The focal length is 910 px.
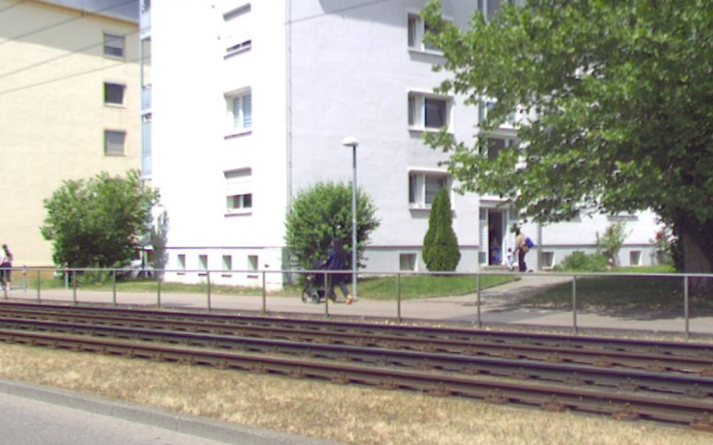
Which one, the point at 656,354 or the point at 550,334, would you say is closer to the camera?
the point at 656,354

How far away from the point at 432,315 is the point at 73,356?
24.5 ft

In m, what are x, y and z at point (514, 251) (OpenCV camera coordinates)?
(6.13, 1.12, 34.69)

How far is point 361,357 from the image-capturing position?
12681 mm

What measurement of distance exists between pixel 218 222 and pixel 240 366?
64.6 ft

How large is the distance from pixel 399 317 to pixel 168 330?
4563mm

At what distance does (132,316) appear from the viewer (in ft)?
72.9

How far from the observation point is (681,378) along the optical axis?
924cm

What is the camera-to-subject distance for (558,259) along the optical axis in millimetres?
34836

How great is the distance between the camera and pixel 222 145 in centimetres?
3120

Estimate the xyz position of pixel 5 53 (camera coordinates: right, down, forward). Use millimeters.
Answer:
(-18001, -8515, 49159)

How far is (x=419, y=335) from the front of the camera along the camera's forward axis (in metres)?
15.7

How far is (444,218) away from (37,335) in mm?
17372

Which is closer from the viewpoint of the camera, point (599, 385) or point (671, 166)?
point (599, 385)

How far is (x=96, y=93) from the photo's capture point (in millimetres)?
52525

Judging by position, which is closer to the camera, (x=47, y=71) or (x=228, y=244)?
(x=228, y=244)

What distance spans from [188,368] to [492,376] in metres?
4.18

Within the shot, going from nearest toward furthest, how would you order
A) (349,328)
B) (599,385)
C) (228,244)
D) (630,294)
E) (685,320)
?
(599,385)
(685,320)
(349,328)
(630,294)
(228,244)

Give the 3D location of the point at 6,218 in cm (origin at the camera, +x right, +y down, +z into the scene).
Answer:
(-1791, -13, 4893)

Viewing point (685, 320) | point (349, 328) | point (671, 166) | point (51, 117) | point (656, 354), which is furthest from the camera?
point (51, 117)

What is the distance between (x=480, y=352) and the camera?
1300 cm

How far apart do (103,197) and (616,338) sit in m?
25.5

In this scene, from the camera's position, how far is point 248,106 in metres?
29.7
